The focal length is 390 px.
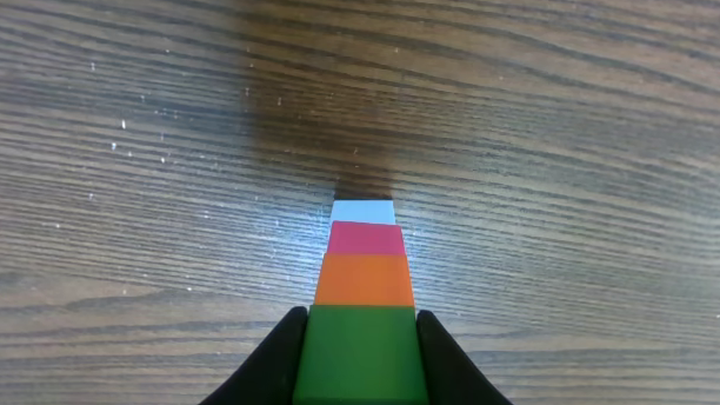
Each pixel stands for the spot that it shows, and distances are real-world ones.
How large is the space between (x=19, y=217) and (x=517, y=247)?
8.90 inches

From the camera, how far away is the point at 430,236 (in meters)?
0.174

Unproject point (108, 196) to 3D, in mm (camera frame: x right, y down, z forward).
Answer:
(-110, -3, 168)

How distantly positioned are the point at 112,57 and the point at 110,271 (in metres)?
0.099

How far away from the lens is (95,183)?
16.6 centimetres

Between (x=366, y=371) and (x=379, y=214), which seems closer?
(x=366, y=371)

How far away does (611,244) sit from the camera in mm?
174

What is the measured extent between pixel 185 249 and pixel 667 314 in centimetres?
23.6

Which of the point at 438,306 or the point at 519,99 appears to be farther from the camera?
the point at 438,306

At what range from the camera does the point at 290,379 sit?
0.241ft

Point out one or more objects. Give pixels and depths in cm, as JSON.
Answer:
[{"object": "orange cube", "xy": [364, 279], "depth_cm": 10.5}, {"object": "green cube", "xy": [360, 362], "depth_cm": 7.8}]

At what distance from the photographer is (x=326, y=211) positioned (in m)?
0.170

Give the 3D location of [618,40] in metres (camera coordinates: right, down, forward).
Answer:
(0.096, -0.060, 0.143)

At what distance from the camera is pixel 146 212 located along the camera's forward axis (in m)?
0.171

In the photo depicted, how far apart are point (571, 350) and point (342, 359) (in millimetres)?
169

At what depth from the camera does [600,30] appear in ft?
0.467

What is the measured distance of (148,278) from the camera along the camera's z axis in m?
0.183
